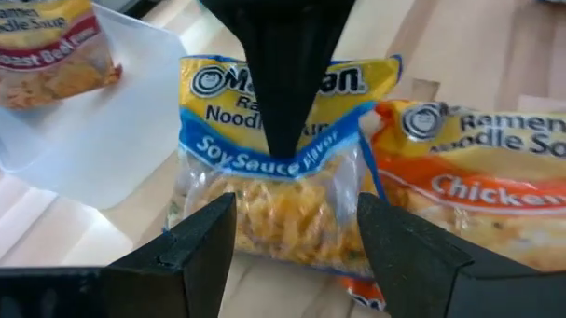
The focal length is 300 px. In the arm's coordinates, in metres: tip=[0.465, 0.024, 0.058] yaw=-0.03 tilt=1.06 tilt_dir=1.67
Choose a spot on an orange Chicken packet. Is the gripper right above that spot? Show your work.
Orange Chicken packet: pixel (474, 169)
Spot straight below the gripper: (306, 231)
Offset right in the picture ≈ 0.070 m
Offset up in the picture ≈ 0.018 m
Picture right, in the arm's axes = (cos(yaw), sin(yaw)) = (cos(-0.03), sin(-0.03)) = (1.000, -0.030)
Picture up, in the arm's axes = (-sin(yaw), cos(yaw)) = (0.030, 1.000)
Move = offset right × picture right + offset up × picture up = 0.070 × (1.000, -0.030) + 0.018 × (0.030, 1.000) = (0.071, 0.016) m
Target = tip + move = (0.465, 0.024) + (0.071, 0.016) = (0.536, 0.040) m
Length of the move = √(0.071² + 0.016²) = 0.073 m
Lined up (within 0.02 m)? 0.073 ≥ 0.02, so no
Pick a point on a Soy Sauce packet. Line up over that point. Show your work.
Soy Sauce packet: pixel (277, 206)
Spot straight below the gripper: (306, 231)
Offset right in the picture ≈ -0.011 m
Offset up in the picture ≈ 0.011 m
Picture right, in the arm's axes = (cos(yaw), sin(yaw)) = (cos(-0.03), sin(-0.03)) = (1.000, -0.030)
Picture up, in the arm's axes = (-sin(yaw), cos(yaw)) = (0.030, 1.000)
Move = offset right × picture right + offset up × picture up = -0.011 × (1.000, -0.030) + 0.011 × (0.030, 1.000) = (-0.011, 0.011) m
Target = tip + move = (0.465, 0.024) + (-0.011, 0.011) = (0.454, 0.035) m
Length of the move = √((-0.011)² + 0.011²) = 0.016 m
Lined up before the move (within 0.02 m)? 0.016 < 0.02, so yes
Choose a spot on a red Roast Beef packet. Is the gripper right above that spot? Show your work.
Red Roast Beef packet: pixel (34, 38)
Spot straight below the gripper: (306, 231)
Offset right in the picture ≈ -0.205 m
Offset up in the picture ≈ 0.170 m
Picture right, in the arm's axes = (cos(yaw), sin(yaw)) = (cos(-0.03), sin(-0.03)) = (1.000, -0.030)
Picture up, in the arm's axes = (-sin(yaw), cos(yaw)) = (0.030, 1.000)
Move = offset right × picture right + offset up × picture up = -0.205 × (1.000, -0.030) + 0.170 × (0.030, 1.000) = (-0.200, 0.176) m
Target = tip + move = (0.465, 0.024) + (-0.200, 0.176) = (0.265, 0.200) m
Length of the move = √((-0.200)² + 0.176²) = 0.266 m
Lined up (within 0.02 m)? 0.266 ≥ 0.02, so no
